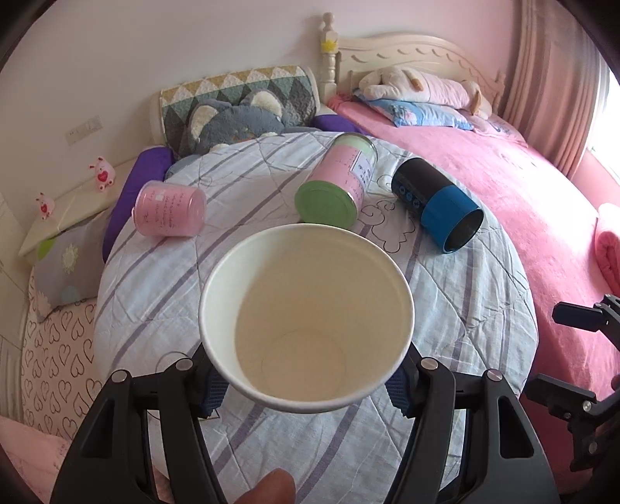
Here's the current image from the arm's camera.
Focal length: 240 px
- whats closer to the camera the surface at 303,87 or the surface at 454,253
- the surface at 454,253
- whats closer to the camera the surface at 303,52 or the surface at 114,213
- the surface at 114,213
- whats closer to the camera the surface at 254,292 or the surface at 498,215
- the surface at 254,292
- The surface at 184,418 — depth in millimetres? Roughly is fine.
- 49 mm
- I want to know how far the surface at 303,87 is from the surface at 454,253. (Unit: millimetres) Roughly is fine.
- 986 mm
